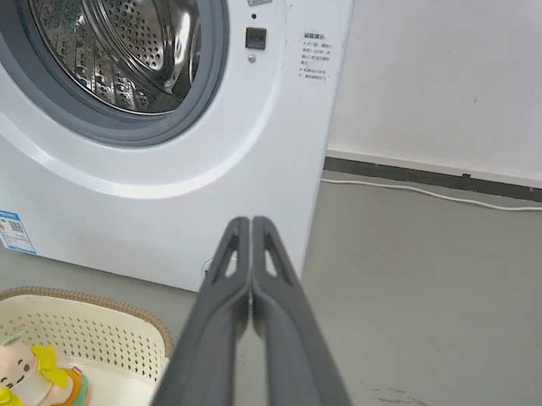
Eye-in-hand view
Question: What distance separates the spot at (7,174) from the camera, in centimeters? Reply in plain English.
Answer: The camera sees the spot at (7,174) at a depth of 58.7 centimeters.

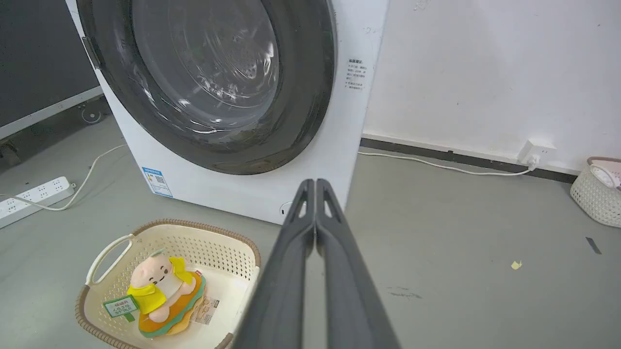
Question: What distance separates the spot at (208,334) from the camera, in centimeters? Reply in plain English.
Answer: The camera sees the spot at (208,334) at a depth of 49.2 centimeters.

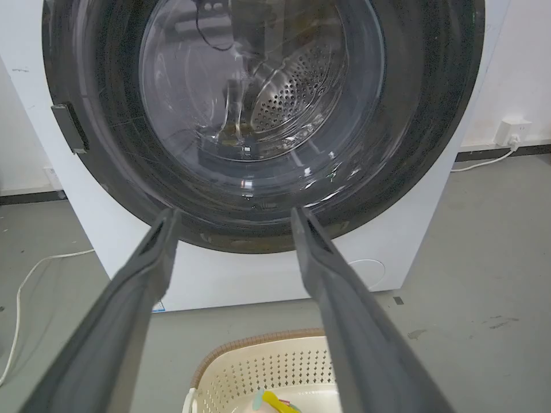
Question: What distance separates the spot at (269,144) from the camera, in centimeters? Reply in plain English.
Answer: The camera sees the spot at (269,144) at a depth of 44.5 centimeters.

